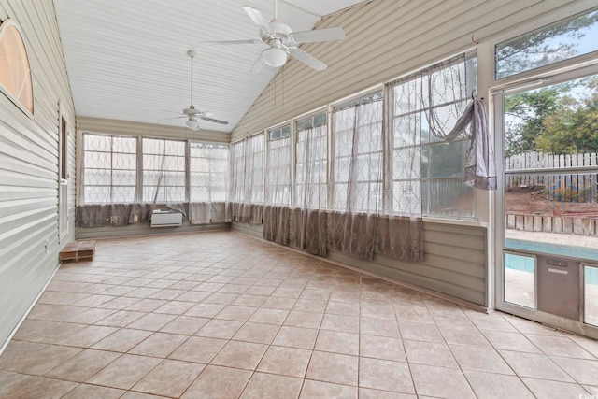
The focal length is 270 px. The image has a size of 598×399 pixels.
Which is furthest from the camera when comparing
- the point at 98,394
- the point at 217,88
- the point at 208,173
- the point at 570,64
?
the point at 208,173

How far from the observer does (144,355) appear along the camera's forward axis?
6.57 ft

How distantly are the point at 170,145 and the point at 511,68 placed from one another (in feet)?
25.3

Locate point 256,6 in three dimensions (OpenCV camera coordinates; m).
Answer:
(-0.67, -3.07, 4.34)

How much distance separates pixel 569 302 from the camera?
92.0 inches

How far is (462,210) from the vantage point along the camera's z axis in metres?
2.95

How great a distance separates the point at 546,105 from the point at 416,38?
1.59 meters

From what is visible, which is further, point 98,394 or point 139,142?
point 139,142

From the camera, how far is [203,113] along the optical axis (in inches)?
194

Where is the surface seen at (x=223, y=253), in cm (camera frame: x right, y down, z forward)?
(-147, 106, 533)

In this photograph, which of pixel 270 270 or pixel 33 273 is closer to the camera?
pixel 33 273

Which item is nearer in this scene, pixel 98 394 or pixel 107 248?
pixel 98 394

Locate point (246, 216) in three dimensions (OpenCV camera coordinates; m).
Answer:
(-1.40, 0.44, 7.23)

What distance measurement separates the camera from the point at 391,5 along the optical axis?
3576 mm

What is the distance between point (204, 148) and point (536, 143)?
25.1 ft

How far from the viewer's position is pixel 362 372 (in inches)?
71.8

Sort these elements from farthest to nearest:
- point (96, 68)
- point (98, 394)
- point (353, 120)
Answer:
point (96, 68) → point (353, 120) → point (98, 394)

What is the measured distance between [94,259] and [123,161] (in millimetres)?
3303

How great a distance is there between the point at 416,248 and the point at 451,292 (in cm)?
58

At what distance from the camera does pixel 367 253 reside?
3.86m

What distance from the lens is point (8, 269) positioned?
2197mm

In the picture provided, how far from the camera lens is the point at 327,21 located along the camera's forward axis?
4.76 m

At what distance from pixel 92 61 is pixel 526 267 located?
7367 mm
